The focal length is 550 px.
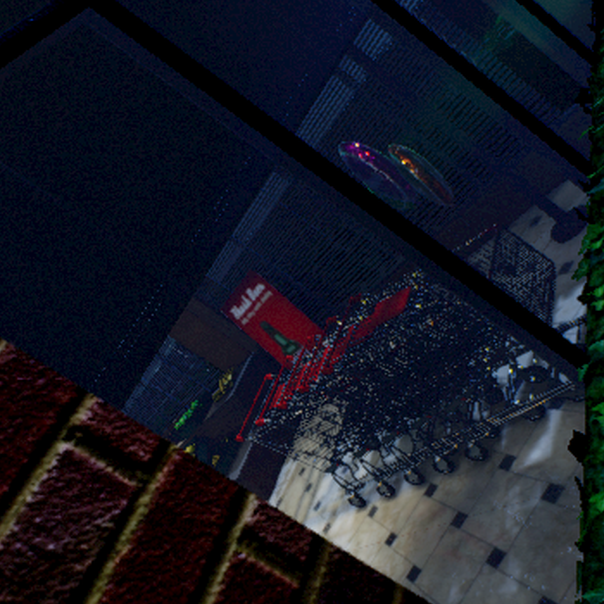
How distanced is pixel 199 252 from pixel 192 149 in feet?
1.31

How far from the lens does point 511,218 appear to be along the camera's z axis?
18.2 ft

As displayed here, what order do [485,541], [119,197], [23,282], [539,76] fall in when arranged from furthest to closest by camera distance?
1. [539,76]
2. [485,541]
3. [119,197]
4. [23,282]

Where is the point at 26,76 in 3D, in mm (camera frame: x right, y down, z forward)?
(-795, -632, 1611)

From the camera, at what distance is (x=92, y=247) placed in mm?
1390

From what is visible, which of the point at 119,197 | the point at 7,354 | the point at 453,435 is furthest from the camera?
the point at 453,435

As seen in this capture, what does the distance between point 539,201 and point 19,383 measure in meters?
4.47

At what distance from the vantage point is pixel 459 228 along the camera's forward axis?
573 cm

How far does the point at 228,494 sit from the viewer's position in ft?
2.02

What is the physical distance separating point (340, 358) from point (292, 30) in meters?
1.87

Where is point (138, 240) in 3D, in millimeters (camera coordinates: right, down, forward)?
(-449, -160, 1498)

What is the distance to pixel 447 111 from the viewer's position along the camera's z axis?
4979 mm

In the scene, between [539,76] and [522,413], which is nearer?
[522,413]

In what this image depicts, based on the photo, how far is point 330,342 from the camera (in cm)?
410

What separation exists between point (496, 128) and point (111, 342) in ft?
14.4

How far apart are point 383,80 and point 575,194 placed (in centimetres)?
183

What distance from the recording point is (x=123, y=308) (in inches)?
53.3

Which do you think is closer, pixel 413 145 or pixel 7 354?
pixel 7 354

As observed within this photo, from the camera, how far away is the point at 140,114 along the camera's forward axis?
1768mm

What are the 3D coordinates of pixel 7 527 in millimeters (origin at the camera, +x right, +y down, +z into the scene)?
(-284, 215, 469)

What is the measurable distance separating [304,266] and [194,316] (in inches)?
63.1

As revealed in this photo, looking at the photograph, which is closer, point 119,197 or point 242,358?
point 119,197

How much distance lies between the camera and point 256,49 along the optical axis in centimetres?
230
